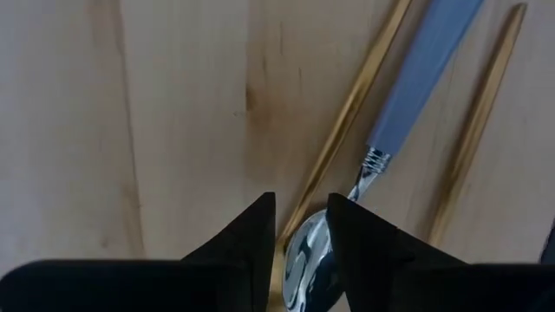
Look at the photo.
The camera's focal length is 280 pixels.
<question>How far forward must the end effector still travel before its fingertips come level with the gold handle at x=342, y=113?</question>
<answer>1.5 cm</answer>
<question>left shift needed to align gripper with the gold handle at x=342, y=113?</question>
<answer>no</answer>
